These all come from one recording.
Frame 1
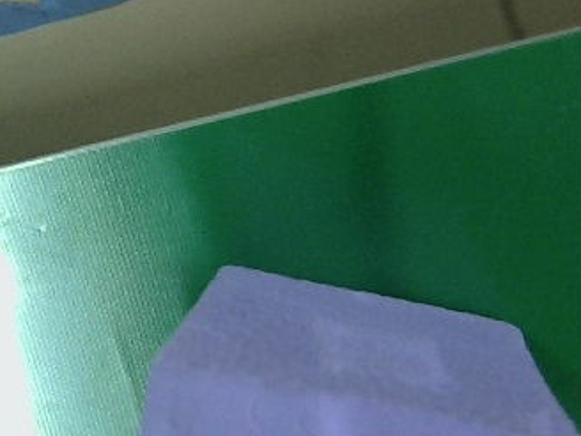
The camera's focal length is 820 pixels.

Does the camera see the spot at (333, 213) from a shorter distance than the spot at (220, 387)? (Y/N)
N

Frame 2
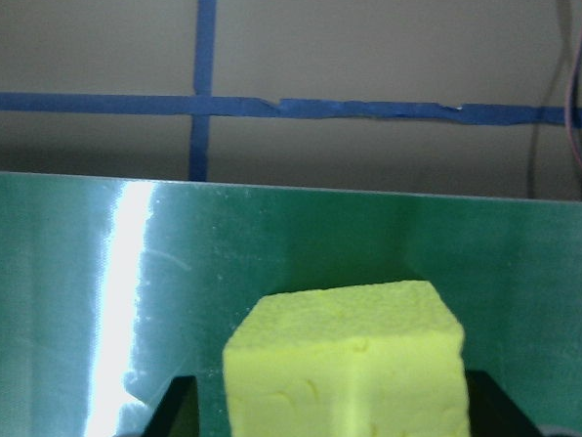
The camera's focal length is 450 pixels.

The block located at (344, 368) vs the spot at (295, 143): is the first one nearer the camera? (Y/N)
Y

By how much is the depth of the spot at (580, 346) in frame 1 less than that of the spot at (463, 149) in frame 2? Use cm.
5.5

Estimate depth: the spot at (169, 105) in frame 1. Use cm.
23.2

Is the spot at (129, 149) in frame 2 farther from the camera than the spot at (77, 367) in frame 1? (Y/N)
Y

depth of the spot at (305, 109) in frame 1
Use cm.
16.0

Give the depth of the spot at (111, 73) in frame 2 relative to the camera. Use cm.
24.3

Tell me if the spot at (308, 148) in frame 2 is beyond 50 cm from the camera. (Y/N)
N

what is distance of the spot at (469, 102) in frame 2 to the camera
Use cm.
21.9

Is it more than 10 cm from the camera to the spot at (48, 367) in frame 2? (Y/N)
Y

